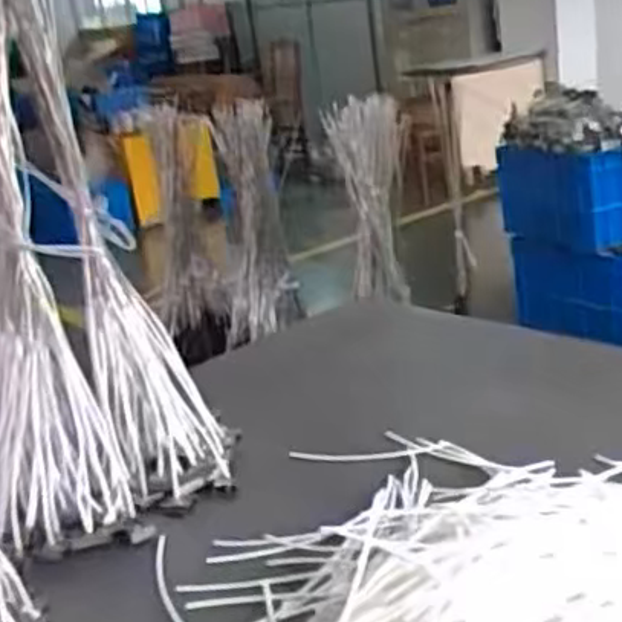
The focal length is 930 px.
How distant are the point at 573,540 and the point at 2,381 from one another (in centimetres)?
65.6

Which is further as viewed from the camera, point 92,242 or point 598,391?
point 598,391

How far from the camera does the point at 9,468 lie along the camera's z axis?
3.609ft

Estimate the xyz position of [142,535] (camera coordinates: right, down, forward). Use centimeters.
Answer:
(-17.2, 23.1, 97.3)

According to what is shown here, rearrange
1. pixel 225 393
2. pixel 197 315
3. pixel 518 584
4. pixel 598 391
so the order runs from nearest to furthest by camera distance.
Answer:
pixel 518 584 → pixel 598 391 → pixel 225 393 → pixel 197 315

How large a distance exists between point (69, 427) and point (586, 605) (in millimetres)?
590

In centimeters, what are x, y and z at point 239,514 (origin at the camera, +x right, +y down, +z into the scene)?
(-7.6, 21.7, 100.4)

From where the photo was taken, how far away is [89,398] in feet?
3.360

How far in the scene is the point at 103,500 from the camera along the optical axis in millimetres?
1010

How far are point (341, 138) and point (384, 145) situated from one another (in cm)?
21.7

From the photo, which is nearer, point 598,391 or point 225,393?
point 598,391

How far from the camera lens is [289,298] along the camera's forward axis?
2427 mm

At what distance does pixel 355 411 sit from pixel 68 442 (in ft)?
1.781

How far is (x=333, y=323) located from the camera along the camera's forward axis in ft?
5.446

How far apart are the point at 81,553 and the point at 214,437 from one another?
0.723 ft

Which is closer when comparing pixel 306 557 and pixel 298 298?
pixel 306 557

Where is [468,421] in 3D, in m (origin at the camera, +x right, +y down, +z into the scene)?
(0.223, 0.156, 1.315)

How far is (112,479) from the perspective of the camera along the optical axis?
1.023 metres

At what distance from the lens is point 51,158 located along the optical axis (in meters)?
1.013

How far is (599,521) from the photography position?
0.761 meters

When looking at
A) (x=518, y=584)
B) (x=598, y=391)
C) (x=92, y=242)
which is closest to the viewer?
(x=518, y=584)

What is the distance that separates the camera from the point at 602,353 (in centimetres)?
123.6

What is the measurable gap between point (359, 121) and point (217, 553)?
1283 millimetres
